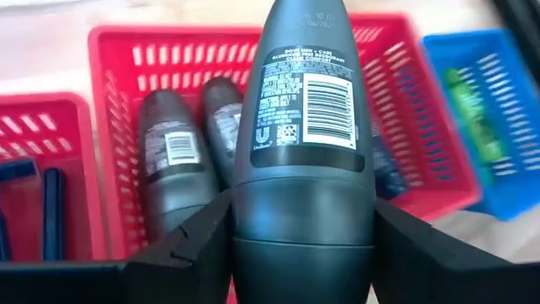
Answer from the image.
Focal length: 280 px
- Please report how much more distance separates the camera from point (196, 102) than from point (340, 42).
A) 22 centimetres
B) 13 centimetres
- B
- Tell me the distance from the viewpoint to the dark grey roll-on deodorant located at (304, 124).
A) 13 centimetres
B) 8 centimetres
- B
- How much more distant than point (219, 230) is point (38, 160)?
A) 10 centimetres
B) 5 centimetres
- A
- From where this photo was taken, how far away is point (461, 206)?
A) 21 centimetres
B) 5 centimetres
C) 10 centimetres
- A
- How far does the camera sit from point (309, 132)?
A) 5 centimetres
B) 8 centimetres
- B
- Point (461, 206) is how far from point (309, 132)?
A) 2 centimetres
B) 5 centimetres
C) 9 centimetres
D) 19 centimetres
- D
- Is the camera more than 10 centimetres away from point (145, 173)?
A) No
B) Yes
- B
